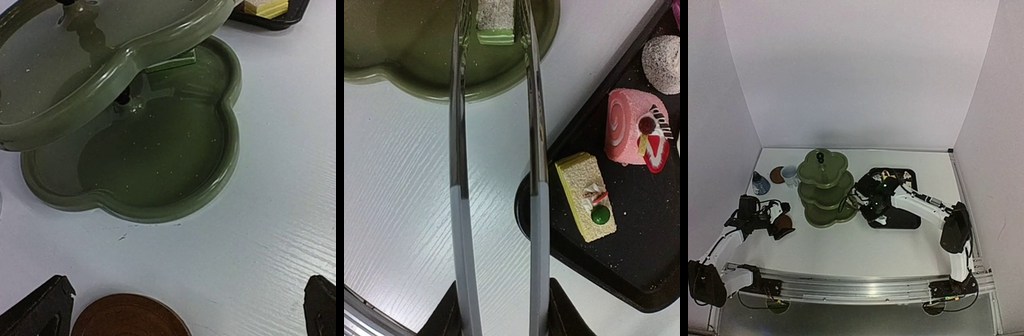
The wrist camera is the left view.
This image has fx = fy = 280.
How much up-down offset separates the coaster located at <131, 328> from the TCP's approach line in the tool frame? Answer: 12.4 centimeters down.
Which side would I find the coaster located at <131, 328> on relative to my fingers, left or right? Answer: Left.
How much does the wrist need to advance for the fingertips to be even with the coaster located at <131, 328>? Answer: 5.0 centimeters.
